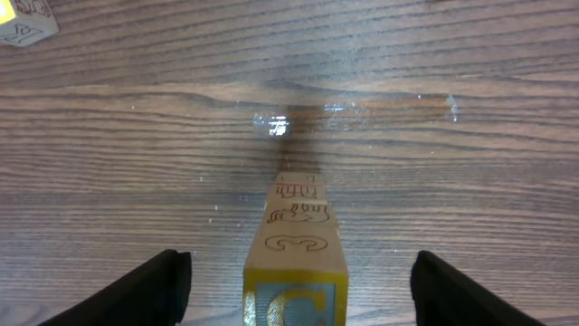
Identify whether the cube at pixel (x=29, y=23) is left or right of the gripper in the image.
Answer:
Left.
Give the along-axis distance from the fingertip plane to the cube at pixel (x=29, y=23).
Answer:
Roughly 11.6 cm.
